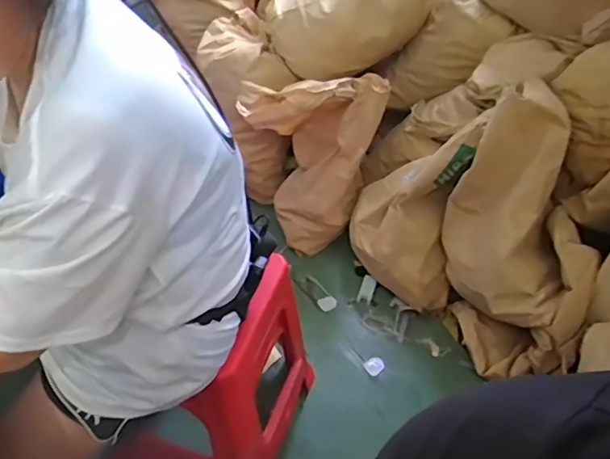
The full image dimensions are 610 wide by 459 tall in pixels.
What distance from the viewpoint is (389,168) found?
1.729 metres

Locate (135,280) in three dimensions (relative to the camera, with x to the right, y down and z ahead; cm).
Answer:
(-19.2, 5.7, 61.5)

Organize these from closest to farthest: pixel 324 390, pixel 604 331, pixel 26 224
pixel 26 224
pixel 604 331
pixel 324 390

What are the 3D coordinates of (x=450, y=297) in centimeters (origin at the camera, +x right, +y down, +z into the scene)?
(40.9, 19.2, 152.2)

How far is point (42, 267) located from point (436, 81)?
1.425 m

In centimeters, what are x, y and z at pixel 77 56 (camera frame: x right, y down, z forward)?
(-20.8, -15.8, 49.7)

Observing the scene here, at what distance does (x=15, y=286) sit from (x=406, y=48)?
145.1 centimetres

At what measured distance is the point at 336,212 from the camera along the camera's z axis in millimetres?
1604

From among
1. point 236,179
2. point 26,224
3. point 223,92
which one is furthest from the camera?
point 223,92

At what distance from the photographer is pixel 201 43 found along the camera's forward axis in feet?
5.737

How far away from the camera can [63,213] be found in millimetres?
491

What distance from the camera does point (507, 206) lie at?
1249mm

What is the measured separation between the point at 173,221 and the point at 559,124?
99.1 centimetres

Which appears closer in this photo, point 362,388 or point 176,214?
point 176,214

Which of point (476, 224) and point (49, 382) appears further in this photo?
point (476, 224)

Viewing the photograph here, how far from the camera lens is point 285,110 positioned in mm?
1460

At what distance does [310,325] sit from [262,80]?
72.9 cm

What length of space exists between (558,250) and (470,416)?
3.679ft

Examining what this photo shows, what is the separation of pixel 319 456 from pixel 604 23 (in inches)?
47.24

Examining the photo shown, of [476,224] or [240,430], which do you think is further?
[476,224]

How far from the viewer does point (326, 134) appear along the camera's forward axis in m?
1.657

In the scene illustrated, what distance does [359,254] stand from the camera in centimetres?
162.5

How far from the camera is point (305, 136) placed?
1.662m
